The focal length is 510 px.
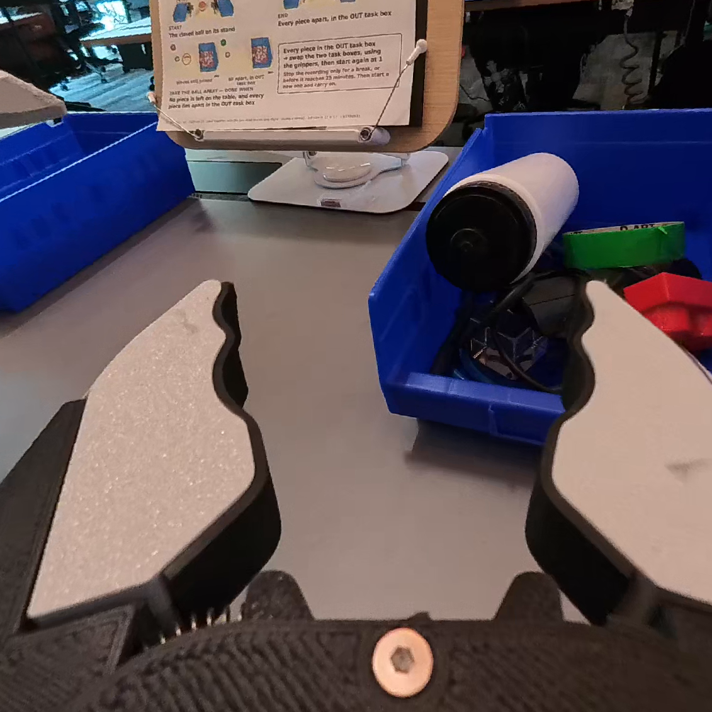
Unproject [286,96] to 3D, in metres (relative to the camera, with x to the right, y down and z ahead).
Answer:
(-0.066, -0.256, 0.477)

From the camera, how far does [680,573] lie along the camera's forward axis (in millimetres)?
61

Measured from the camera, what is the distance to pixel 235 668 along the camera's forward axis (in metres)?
0.054

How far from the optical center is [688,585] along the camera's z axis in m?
0.060

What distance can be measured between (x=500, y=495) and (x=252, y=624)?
0.247 meters

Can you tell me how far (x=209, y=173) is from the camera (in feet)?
2.380

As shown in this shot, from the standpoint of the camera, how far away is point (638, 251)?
1.032 ft

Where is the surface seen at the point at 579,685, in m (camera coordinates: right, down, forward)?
(0.022, 0.031, 0.050)

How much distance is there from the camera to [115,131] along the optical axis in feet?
2.241

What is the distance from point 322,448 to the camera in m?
0.333

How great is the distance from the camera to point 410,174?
59.6 centimetres

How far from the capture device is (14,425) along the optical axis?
411 mm

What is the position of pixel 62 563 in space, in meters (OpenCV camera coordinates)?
(-0.035, 0.024, 0.069)
